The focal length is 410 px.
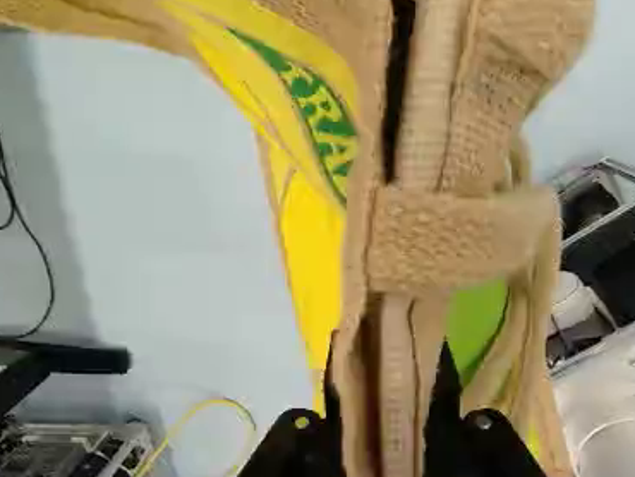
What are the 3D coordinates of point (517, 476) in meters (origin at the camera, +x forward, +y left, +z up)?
(0.097, -0.051, -0.062)

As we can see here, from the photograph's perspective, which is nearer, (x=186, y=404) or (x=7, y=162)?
(x=7, y=162)

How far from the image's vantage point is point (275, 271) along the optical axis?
3.585ft

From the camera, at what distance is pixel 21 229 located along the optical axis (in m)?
1.172

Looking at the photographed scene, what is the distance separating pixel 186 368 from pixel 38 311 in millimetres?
423

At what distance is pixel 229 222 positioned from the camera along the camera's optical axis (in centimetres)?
105.7

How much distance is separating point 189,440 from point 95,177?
0.832m

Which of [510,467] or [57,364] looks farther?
[57,364]

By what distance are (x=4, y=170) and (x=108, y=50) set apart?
1.354ft

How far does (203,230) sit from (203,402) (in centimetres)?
55.1

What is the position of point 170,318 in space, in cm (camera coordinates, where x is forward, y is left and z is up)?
(119.5, 38.8, -21.8)

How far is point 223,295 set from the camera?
1.138 m

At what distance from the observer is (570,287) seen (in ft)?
1.685

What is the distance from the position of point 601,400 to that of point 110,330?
1.218 metres

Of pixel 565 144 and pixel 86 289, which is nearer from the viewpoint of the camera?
pixel 565 144

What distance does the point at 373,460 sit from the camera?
0.364ft

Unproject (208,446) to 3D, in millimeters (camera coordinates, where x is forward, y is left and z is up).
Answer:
(1352, 335, -657)

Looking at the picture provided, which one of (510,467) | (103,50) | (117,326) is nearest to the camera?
(510,467)

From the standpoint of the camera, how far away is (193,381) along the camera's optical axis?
1264 millimetres

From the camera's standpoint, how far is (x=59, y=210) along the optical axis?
1.132m

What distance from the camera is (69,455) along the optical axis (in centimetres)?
123.1

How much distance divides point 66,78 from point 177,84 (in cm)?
24.7

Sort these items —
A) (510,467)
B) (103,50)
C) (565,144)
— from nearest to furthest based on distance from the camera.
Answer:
(510,467) < (565,144) < (103,50)
